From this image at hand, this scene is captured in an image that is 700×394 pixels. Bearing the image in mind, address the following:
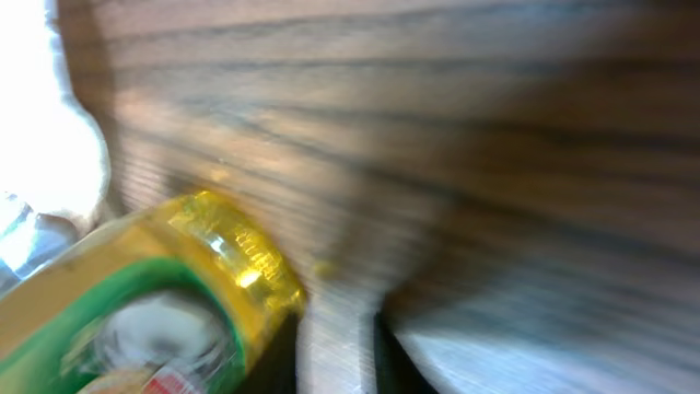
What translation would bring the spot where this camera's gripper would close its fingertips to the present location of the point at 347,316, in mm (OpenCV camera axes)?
(0, 0, 8)

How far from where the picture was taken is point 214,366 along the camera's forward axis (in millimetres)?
92

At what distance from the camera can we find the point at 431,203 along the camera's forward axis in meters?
0.060

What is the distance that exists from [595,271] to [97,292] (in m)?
0.107

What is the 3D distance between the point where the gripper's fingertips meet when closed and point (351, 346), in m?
0.025

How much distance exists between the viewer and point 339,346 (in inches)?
4.74

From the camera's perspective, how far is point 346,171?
0.215 ft

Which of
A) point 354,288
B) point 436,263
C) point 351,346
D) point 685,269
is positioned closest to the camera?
point 685,269

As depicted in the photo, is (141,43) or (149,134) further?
(149,134)

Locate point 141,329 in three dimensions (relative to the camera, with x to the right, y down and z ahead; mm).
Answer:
(-53, 35, 92)

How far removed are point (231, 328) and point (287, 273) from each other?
2.1 cm

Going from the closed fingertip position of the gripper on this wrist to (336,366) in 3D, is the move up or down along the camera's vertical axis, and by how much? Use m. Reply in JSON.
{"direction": "down", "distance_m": 0.030}

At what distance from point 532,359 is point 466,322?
0.047 ft

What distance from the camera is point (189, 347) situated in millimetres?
92

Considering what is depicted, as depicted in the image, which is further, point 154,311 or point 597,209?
point 154,311

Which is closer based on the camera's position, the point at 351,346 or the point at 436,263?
the point at 436,263

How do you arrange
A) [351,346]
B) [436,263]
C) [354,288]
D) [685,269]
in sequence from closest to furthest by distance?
[685,269] < [436,263] < [354,288] < [351,346]

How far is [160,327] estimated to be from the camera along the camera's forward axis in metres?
0.092

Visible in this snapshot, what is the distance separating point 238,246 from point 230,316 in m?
0.018

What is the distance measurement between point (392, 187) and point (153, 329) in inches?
2.95

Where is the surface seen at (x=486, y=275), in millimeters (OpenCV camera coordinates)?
(25, 14, 64)

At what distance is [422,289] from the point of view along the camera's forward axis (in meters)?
0.076

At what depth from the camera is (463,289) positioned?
7.0cm

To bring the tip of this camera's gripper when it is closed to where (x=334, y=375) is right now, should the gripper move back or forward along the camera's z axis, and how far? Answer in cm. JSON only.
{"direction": "forward", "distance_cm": 4.8}

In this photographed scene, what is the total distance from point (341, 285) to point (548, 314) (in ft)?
0.157

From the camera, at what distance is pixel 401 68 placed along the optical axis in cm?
4.8

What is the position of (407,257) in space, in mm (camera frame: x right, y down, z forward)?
(12, 13, 72)
